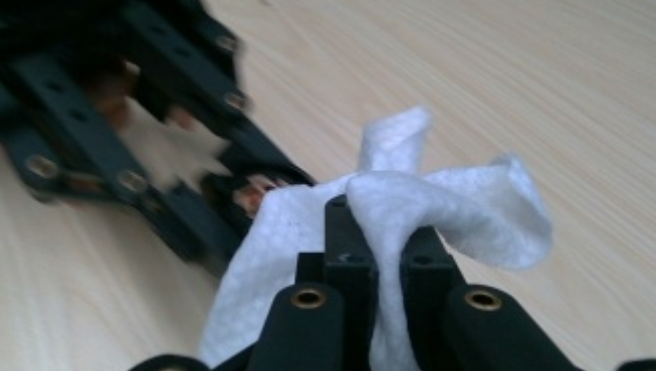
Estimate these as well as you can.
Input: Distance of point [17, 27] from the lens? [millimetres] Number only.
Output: 120
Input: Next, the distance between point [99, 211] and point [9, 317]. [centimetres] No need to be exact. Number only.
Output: 5
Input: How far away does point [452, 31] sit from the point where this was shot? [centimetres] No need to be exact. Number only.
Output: 34
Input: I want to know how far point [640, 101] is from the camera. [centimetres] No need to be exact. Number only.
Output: 30
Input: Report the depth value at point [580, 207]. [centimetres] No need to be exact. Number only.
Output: 23
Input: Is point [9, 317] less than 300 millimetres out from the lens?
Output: Yes
